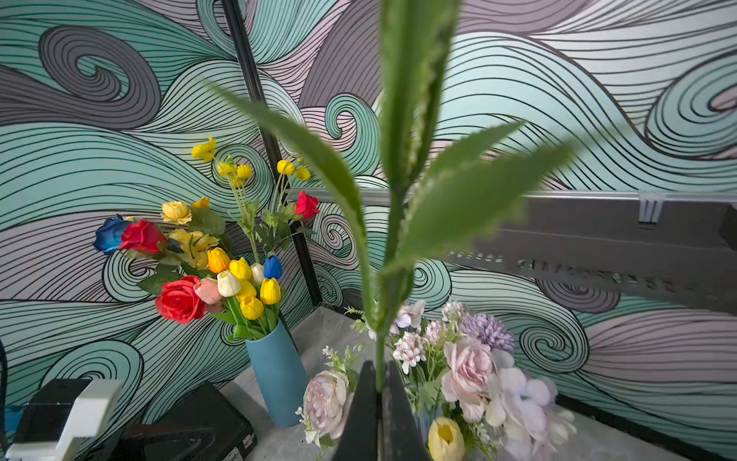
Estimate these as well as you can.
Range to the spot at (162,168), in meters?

Roughly 0.573 m from the viewpoint.

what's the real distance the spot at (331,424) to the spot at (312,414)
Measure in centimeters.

Roughly 2.2 cm in a straight line.

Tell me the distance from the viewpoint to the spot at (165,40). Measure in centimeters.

Approximately 55.4 cm.

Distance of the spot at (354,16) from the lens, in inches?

The spot at (354,16) sits about 19.7 in away.

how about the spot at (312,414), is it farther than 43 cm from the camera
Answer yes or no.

no

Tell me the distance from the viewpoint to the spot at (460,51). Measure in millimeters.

Roughly 426 mm.

